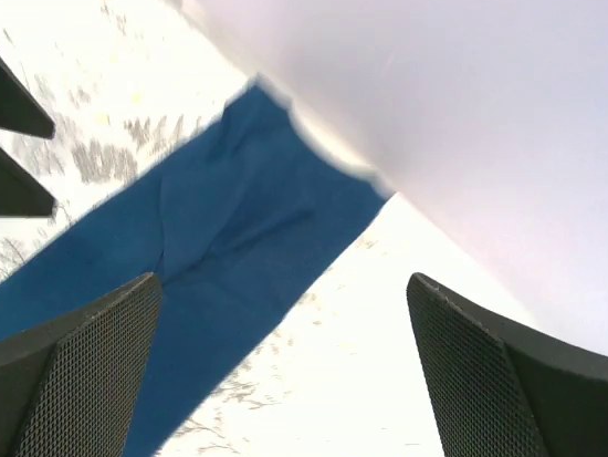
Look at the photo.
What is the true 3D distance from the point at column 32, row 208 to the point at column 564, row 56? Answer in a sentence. The actual distance between the point at column 32, row 208 and the point at column 564, row 56 is close to 33.0 cm.
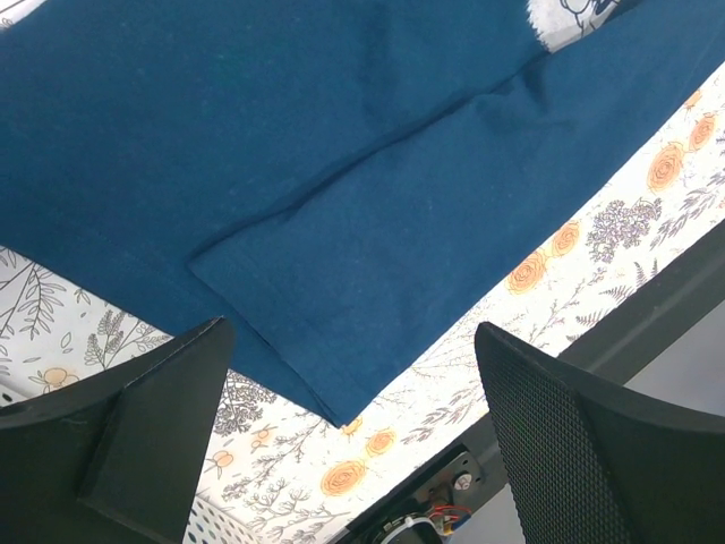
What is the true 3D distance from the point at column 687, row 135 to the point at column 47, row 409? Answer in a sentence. The actual distance between the point at column 687, row 135 and the point at column 47, row 409 is close to 43.8 cm.
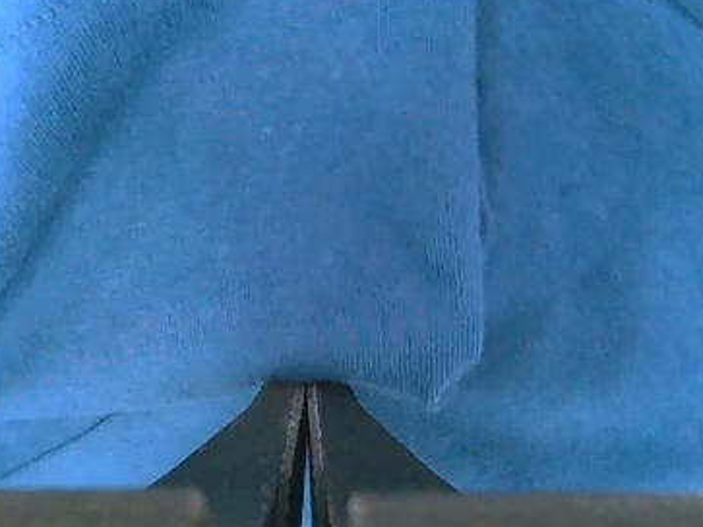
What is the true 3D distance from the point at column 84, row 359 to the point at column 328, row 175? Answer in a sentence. The actual distance between the point at column 84, row 359 and the point at column 328, row 175 is close to 5.1 cm.
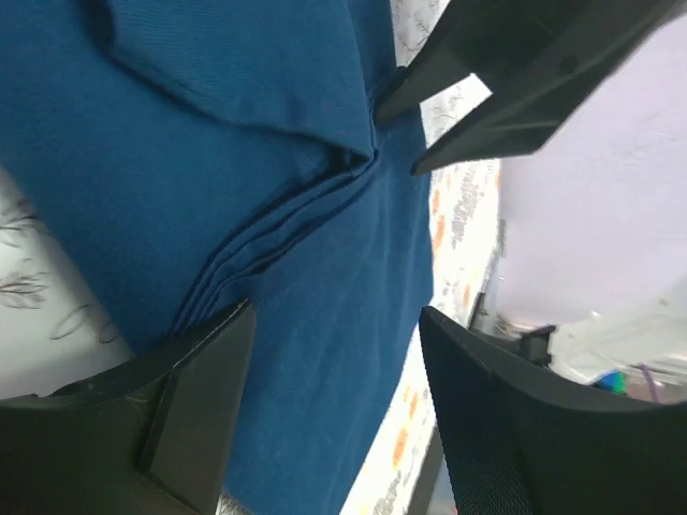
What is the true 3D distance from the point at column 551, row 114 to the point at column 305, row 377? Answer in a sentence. The actual distance between the point at column 551, row 114 and the point at column 305, row 377 is close to 17.6 cm.
